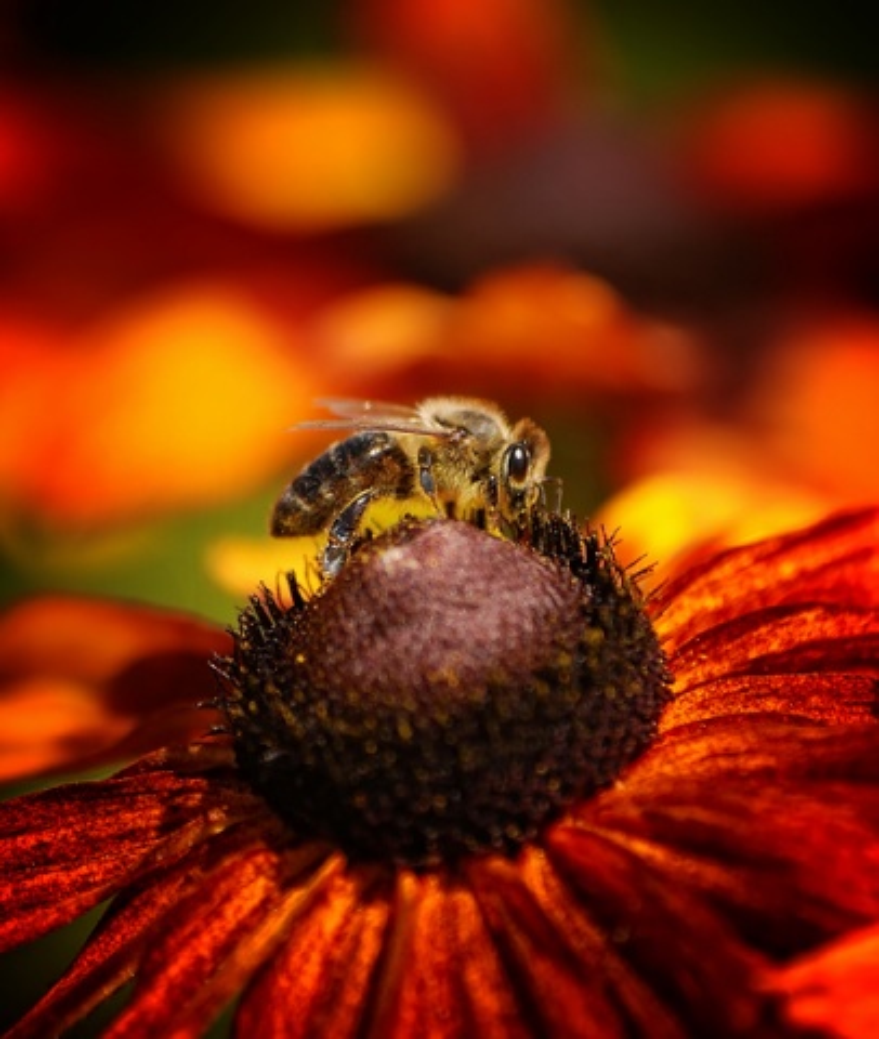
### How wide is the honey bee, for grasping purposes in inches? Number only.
0.2

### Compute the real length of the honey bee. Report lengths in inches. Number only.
0.5

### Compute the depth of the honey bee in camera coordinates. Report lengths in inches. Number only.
5.2

